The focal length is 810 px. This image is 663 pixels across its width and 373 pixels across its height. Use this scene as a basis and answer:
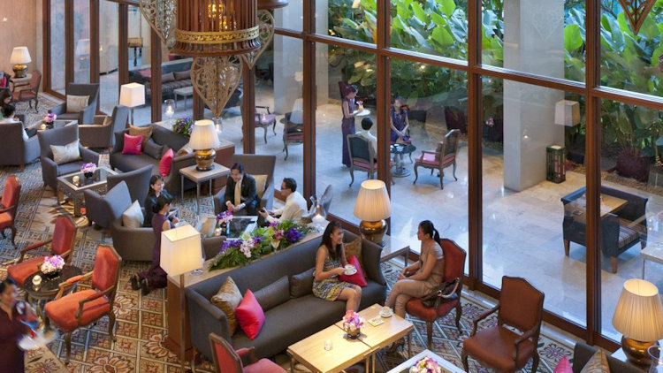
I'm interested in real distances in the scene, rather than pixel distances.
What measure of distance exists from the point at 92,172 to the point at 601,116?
25.2ft

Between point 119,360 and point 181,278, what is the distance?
4.12 ft

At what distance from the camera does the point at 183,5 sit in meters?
4.89

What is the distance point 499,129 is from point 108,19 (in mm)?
10635

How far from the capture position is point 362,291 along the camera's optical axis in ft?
29.2

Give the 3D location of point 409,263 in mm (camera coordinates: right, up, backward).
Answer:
(1032, -1020, -10656)

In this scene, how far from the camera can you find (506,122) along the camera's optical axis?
9203mm

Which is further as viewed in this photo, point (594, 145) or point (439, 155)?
point (439, 155)

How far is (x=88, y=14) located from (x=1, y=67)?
12.9 feet

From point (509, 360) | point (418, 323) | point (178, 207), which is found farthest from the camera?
point (178, 207)

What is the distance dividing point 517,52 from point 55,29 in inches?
563

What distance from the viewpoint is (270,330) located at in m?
8.16

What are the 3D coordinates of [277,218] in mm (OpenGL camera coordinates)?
(-707, -420, -10516)

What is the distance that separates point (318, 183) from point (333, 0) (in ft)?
8.84

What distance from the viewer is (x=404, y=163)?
34.9ft

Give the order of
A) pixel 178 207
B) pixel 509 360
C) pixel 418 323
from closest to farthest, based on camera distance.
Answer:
pixel 509 360, pixel 418 323, pixel 178 207

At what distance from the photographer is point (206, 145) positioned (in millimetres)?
12008

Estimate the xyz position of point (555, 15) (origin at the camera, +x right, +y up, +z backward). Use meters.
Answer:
(2.36, 1.80, -8.50)

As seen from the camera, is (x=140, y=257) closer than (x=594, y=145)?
No

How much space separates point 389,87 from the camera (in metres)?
10.6

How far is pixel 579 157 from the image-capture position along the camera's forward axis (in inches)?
334

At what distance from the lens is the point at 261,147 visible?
13.2m

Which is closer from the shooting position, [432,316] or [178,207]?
[432,316]
